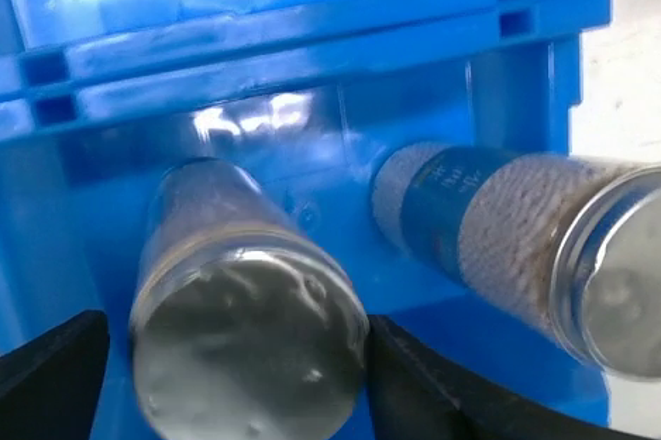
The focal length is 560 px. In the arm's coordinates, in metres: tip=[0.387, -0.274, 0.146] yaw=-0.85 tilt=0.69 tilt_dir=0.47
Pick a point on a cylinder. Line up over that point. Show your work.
Cylinder: at (251, 325)
Where the gripper would land: (231, 325)
Offset right in the image ≈ 0.000 m
Offset up in the image ≈ 0.009 m
Image right, in the arm's axes = (cos(yaw), sin(yaw)) = (cos(-0.85), sin(-0.85)) = (0.660, -0.751)
Image up, in the arm's axes = (-sin(yaw), cos(yaw)) = (0.751, 0.660)
Move = offset right × image right + offset up × image up = 0.000 × (0.660, -0.751) + 0.009 × (0.751, 0.660) = (0.007, 0.006) m
New position = tip + move = (0.387, -0.274) + (0.007, 0.006) = (0.394, -0.268) m
Distance to move = √(0.007² + 0.006²) = 0.009 m
Lined up already (within 0.02 m)? 0.009 < 0.02, so yes
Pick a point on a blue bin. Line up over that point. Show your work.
Blue bin: at (75, 57)
Where the gripper would land: (231, 325)
Offset right in the image ≈ -0.039 m
Offset up in the image ≈ 0.070 m
Image right, in the arm's axes = (cos(yaw), sin(yaw)) = (cos(-0.85), sin(-0.85)) = (0.660, -0.751)
Image up, in the arm's axes = (-sin(yaw), cos(yaw)) = (0.751, 0.660)
Move = offset right × image right + offset up × image up = -0.039 × (0.660, -0.751) + 0.070 × (0.751, 0.660) = (0.027, 0.075) m
New position = tip + move = (0.387, -0.274) + (0.027, 0.075) = (0.414, -0.199) m
Distance to move = √(0.027² + 0.075²) = 0.080 m
Lined up already (within 0.02 m)? 0.080 ≥ 0.02, so no
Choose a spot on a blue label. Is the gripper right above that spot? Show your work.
Blue label: at (441, 188)
Where the gripper would land: (231, 325)
Offset right in the image ≈ 0.093 m
Offset up in the image ≈ 0.030 m
Image right, in the arm's axes = (cos(yaw), sin(yaw)) = (cos(-0.85), sin(-0.85)) = (0.660, -0.751)
Image up, in the arm's axes = (-sin(yaw), cos(yaw)) = (0.751, 0.660)
Move = offset right × image right + offset up × image up = 0.093 × (0.660, -0.751) + 0.030 × (0.751, 0.660) = (0.084, -0.050) m
New position = tip + move = (0.387, -0.274) + (0.084, -0.050) = (0.471, -0.324) m
Distance to move = √(0.084² + (-0.050)²) = 0.098 m
Lined up (within 0.02 m)? 0.098 ≥ 0.02, so no
